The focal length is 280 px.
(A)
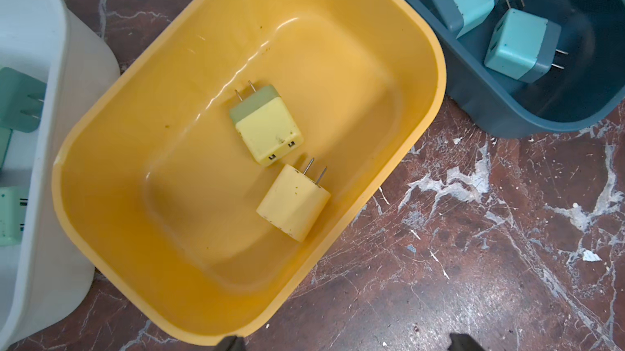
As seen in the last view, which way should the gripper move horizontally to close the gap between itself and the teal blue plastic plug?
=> Right
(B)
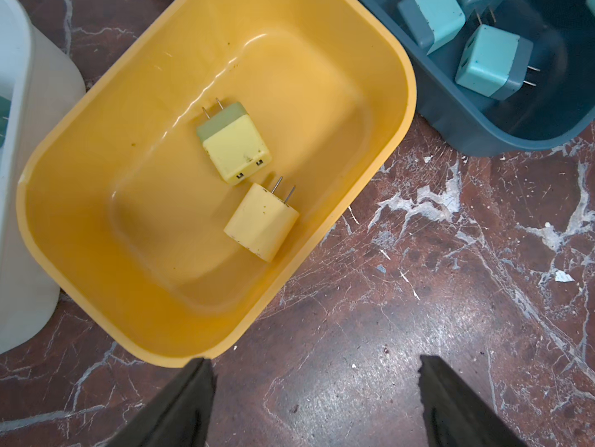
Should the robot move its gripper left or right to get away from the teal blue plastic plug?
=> Left
